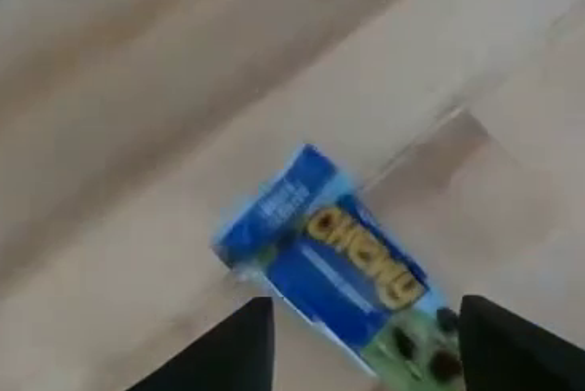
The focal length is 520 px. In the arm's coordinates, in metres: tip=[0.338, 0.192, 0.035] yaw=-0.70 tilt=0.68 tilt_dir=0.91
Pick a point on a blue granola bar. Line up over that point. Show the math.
Blue granola bar: pixel (341, 278)
Spot straight below the gripper: (365, 325)
Gap right in the picture ~ -0.005 m
Gap up in the picture ~ 0.011 m
Picture right, in the arm's axes = (cos(yaw), sin(yaw)) = (cos(-0.70), sin(-0.70)) = (0.765, -0.644)
Picture up, in the arm's axes = (-sin(yaw), cos(yaw)) = (0.644, 0.765)
Move = gap right * picture right + gap up * picture up = -0.005 * (0.765, -0.644) + 0.011 * (0.644, 0.765) = (0.003, 0.012) m
Target = tip + move = (0.338, 0.192) + (0.003, 0.012) = (0.341, 0.204) m
Distance to move = sqrt(0.003**2 + 0.012**2) = 0.012 m
Lined up before the move (within 0.02 m)? 0.012 < 0.02, so yes
